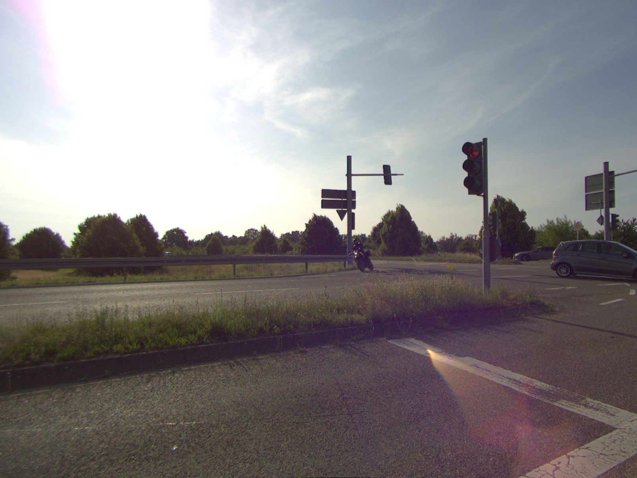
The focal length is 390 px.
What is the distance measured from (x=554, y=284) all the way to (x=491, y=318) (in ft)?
23.4

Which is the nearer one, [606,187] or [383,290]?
[383,290]

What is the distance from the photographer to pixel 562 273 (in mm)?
16786

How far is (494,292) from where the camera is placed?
8043mm

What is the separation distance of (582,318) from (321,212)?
61.6 m

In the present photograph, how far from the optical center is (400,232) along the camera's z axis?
55.2 metres

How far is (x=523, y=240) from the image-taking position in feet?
153

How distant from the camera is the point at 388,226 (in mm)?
56082

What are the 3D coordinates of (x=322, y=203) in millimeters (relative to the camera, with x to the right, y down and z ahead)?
(312, -2355, 27006)

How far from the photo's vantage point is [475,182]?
8.57m

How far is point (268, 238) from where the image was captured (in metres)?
77.6

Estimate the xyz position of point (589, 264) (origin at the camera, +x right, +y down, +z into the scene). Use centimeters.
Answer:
(1134, 103, 1588)

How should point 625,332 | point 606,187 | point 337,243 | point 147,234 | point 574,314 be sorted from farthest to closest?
point 337,243 > point 147,234 > point 606,187 > point 574,314 > point 625,332

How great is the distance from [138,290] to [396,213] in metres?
48.7

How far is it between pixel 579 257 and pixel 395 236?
38846mm

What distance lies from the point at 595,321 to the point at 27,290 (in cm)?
1303

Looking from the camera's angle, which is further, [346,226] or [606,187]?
[606,187]

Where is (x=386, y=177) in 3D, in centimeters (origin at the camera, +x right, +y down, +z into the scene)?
(494, -422, 2806)

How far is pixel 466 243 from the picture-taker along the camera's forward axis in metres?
69.0

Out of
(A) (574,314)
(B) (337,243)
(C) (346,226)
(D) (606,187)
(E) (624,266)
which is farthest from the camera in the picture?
(B) (337,243)

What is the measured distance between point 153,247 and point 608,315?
5798 cm

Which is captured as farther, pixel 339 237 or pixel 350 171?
pixel 339 237

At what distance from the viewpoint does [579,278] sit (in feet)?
48.3
